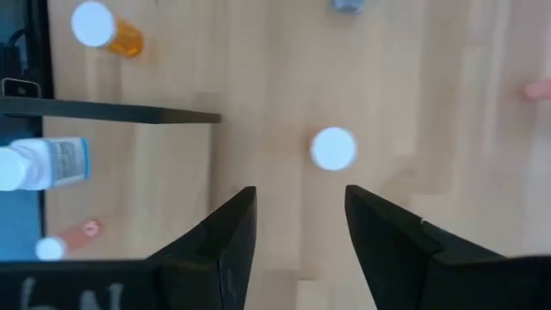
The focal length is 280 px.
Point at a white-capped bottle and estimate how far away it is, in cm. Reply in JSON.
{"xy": [332, 148], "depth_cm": 28.7}
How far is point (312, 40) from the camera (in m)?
0.340
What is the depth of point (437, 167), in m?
0.348
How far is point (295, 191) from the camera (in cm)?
36.1
